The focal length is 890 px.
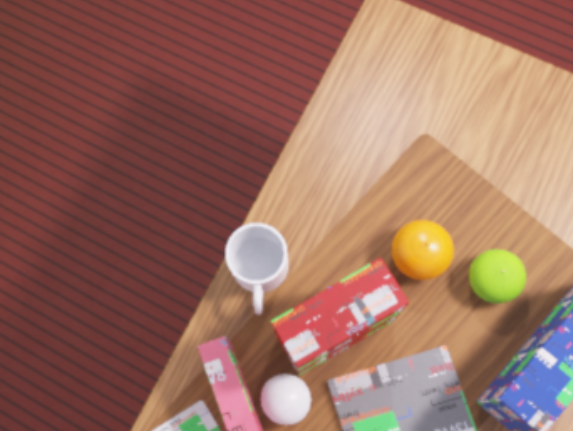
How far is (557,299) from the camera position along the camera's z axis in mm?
1274

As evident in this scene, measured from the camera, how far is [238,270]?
1.29 metres

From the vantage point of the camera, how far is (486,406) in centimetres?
121.2

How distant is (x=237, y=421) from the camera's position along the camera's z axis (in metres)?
1.16

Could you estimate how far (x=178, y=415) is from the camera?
1248 millimetres

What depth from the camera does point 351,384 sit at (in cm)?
124.4

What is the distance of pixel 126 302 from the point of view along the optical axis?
82.13 inches

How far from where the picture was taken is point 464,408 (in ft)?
4.05

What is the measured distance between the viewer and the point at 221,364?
1.18 metres
